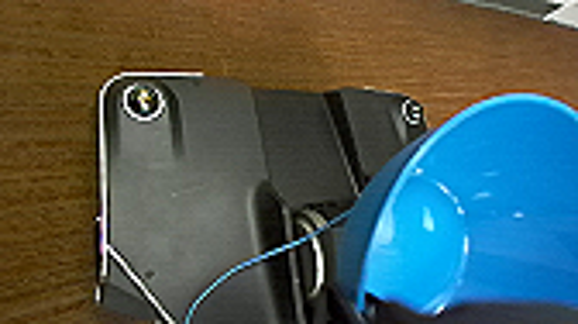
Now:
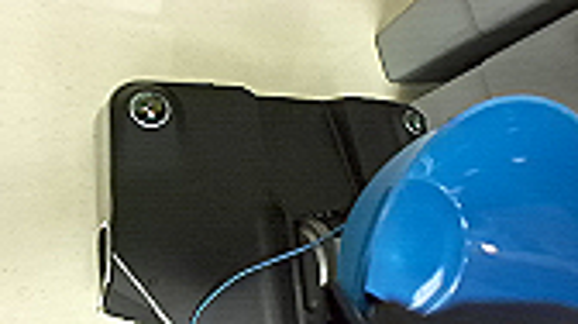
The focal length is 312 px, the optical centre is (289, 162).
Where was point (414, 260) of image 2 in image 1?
moved
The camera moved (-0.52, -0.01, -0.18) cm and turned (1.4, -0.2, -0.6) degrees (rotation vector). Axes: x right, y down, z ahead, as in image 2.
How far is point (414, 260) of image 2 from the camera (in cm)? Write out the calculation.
In image 1: it moved, so can't triangulate
Depth by eye ≈ 18.7 cm
